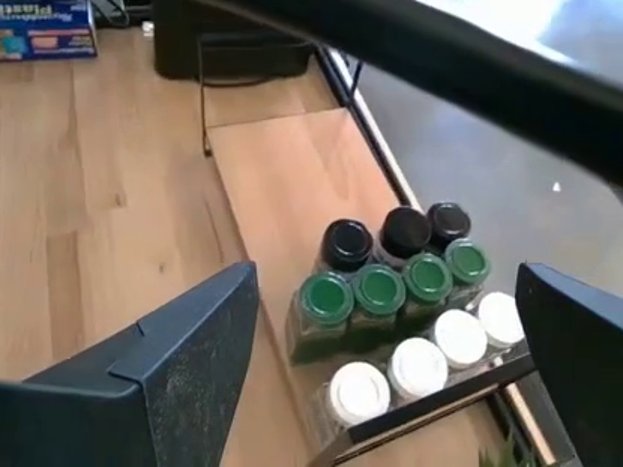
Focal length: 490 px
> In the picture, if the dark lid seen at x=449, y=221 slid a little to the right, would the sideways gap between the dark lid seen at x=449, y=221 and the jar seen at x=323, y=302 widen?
yes
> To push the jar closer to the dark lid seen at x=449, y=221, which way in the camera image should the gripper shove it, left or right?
right
